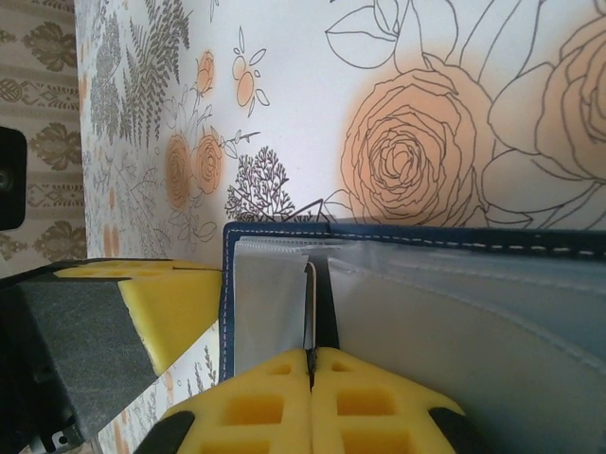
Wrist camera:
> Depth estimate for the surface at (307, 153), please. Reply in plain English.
In camera coordinates, the surface at (307, 153) has a depth of 109 millimeters.
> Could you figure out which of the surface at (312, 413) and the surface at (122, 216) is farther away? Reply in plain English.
Comparing the surface at (122, 216) and the surface at (312, 413), the more distant object is the surface at (122, 216).
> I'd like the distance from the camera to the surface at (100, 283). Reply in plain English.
Seen from the camera, the surface at (100, 283) lies at a depth of 122 millimeters.
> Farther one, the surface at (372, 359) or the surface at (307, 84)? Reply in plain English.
In this photo, of the surface at (372, 359) and the surface at (307, 84), the more distant one is the surface at (307, 84).
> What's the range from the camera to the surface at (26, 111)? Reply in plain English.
The z-distance from the camera to the surface at (26, 111) is 506 millimeters.
